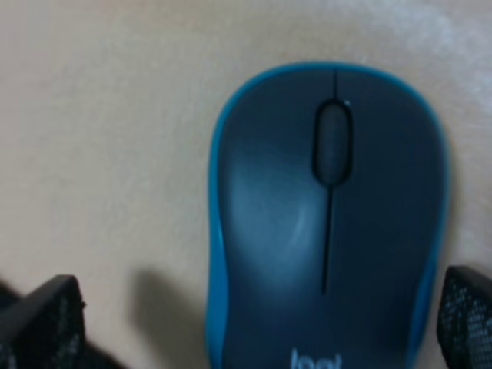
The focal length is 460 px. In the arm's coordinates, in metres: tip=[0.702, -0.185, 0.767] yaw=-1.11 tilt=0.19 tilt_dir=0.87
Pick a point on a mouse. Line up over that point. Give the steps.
Mouse: pixel (330, 223)
Where the gripper would land: (262, 306)
Error right in the picture ≈ 0.016 m
Error up in the picture ≈ 0.025 m
Picture right, in the arm's axes = (cos(yaw), sin(yaw)) = (cos(-1.11), sin(-1.11)) = (0.445, -0.896)
Picture up, in the arm's axes = (-sin(yaw), cos(yaw)) = (0.896, 0.445)
Move = error right × picture right + error up × picture up = 0.016 × (0.445, -0.896) + 0.025 × (0.896, 0.445) = (0.030, -0.003) m
New position = tip + move = (0.702, -0.185) + (0.030, -0.003) = (0.732, -0.188) m
Distance to move = √(0.030² + (-0.003)²) = 0.030 m
Lined up already (within 0.02 m)? 0.030 ≥ 0.02, so no
